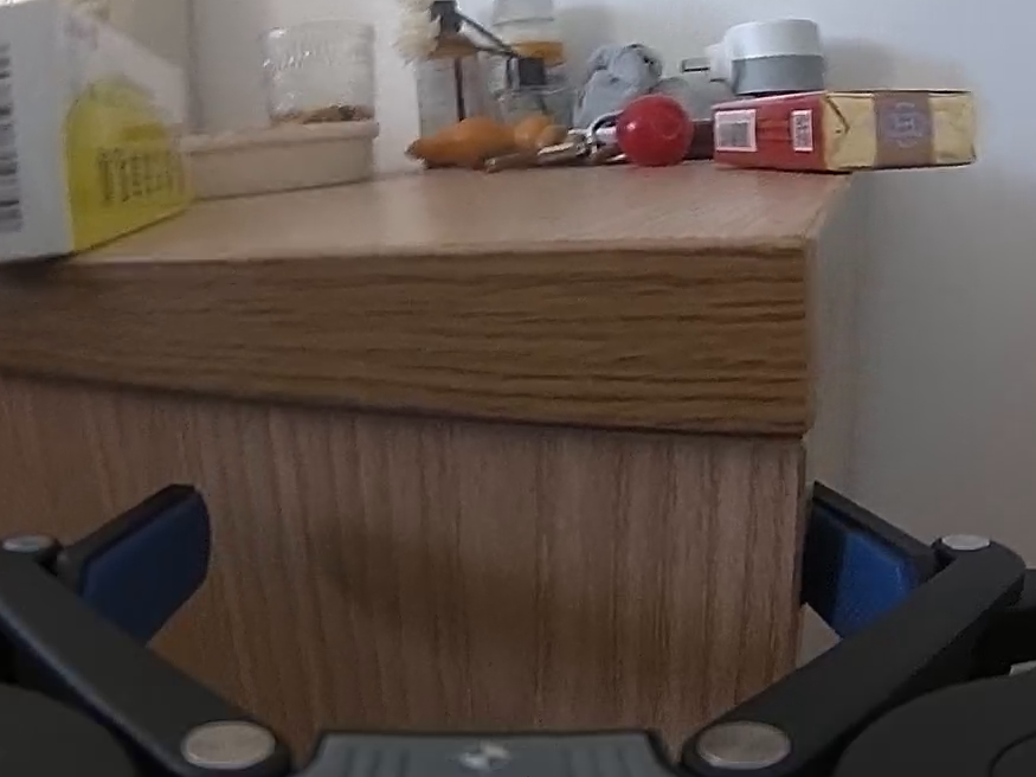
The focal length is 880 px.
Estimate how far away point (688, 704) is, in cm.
12.8
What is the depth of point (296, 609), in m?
0.161
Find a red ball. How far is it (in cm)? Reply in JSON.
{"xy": [654, 128], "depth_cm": 34.8}
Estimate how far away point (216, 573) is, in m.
0.169
